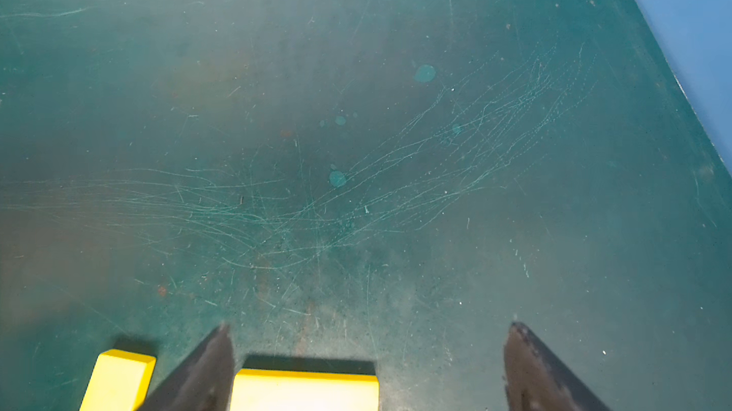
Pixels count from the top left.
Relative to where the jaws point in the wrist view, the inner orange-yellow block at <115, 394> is 0.13 metres down.
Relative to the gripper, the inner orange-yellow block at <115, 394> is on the left.
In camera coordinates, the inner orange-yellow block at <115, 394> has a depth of 0.21 metres.
